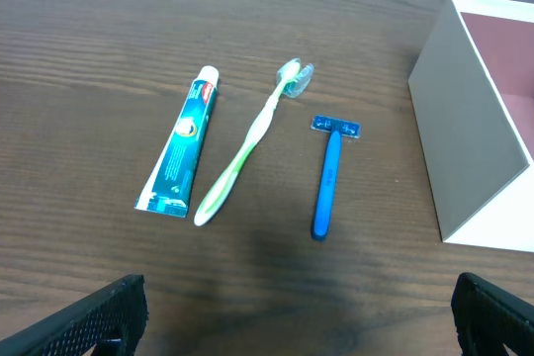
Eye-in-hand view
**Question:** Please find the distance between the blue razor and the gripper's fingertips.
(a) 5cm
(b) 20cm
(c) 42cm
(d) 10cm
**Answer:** (b) 20cm

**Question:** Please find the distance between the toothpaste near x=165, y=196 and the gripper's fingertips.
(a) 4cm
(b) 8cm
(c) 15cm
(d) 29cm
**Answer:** (c) 15cm

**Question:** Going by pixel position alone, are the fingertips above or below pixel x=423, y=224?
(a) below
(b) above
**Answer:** (a) below

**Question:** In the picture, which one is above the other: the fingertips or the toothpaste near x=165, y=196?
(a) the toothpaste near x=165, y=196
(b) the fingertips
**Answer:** (a) the toothpaste near x=165, y=196

